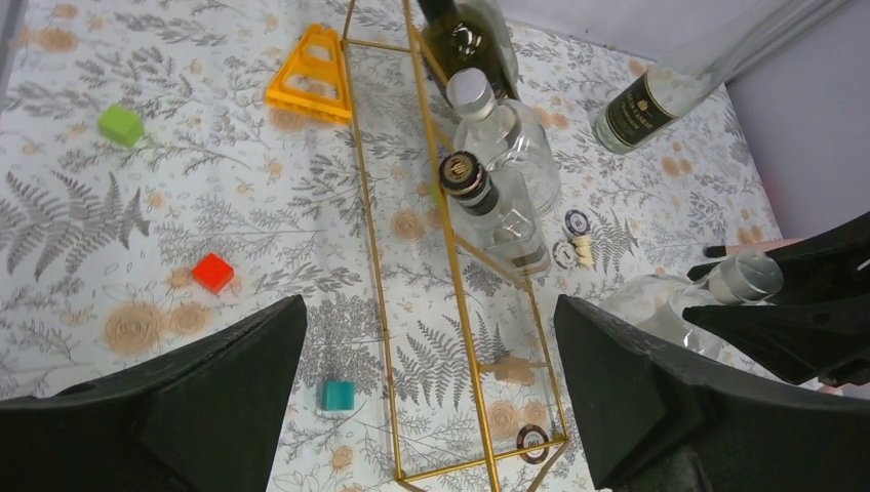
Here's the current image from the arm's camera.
Input: From the camera's view, which of left or right makes the statement 'the green cube at (122, 128) lies to the ___ of the whisky bottle at (458, 33)' untrue?
Output: Right
Input: If someone behind the camera can't find the green cube at (122, 128), should I say check to the right or left of the whisky bottle at (458, 33)?
Output: Left
Input: When a scanner sweeps this picture from top to bottom, does it reach the teal cube at (337, 388) earlier than the green cube at (122, 128)?
Output: No
